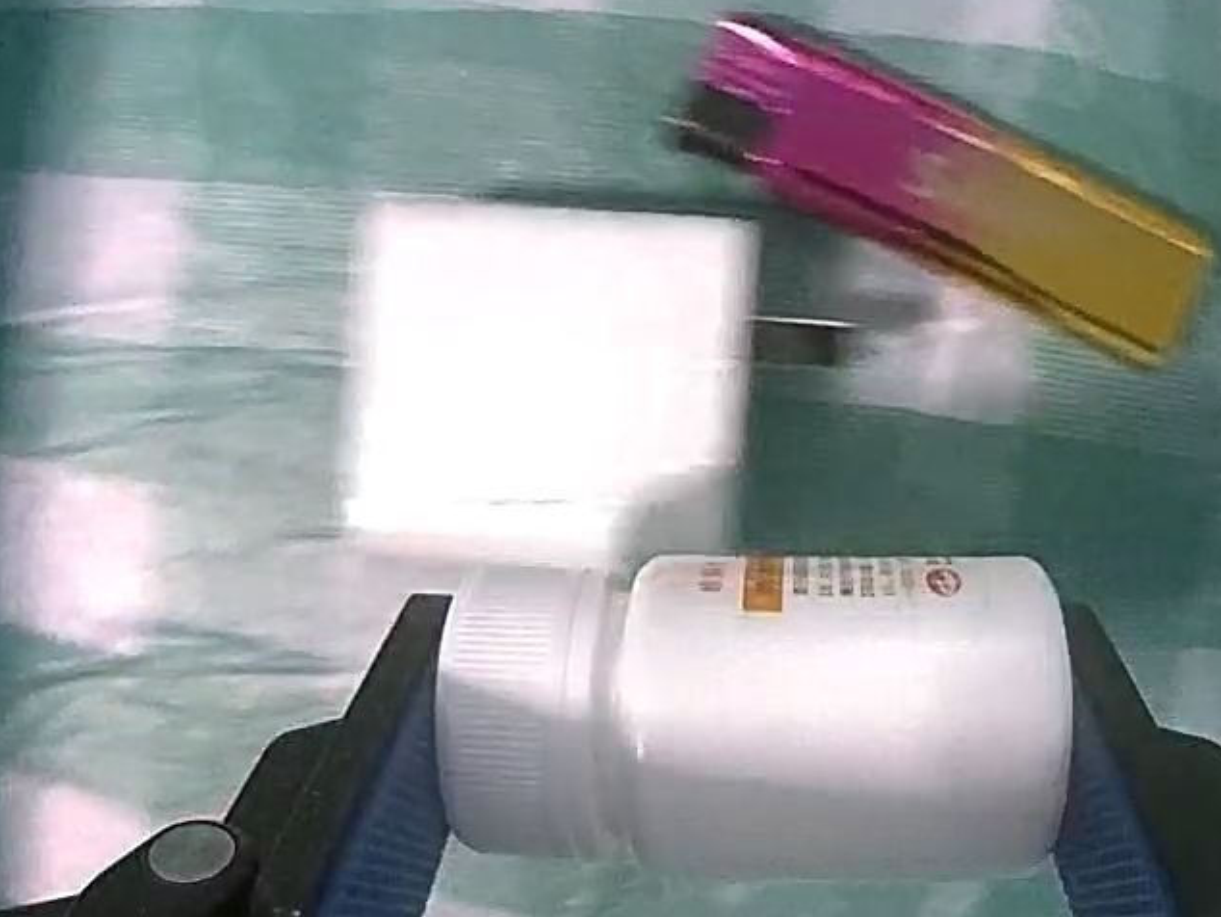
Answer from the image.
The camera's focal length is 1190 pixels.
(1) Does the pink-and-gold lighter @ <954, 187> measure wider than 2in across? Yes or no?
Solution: No
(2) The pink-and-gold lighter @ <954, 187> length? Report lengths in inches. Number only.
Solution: 3.2
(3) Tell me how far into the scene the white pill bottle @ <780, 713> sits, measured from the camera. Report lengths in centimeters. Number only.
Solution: 10.6
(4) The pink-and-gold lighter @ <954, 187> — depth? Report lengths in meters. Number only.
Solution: 0.167
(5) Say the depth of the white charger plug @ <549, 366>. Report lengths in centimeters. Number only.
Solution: 15.1
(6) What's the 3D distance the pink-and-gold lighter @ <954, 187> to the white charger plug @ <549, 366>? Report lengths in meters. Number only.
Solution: 0.062
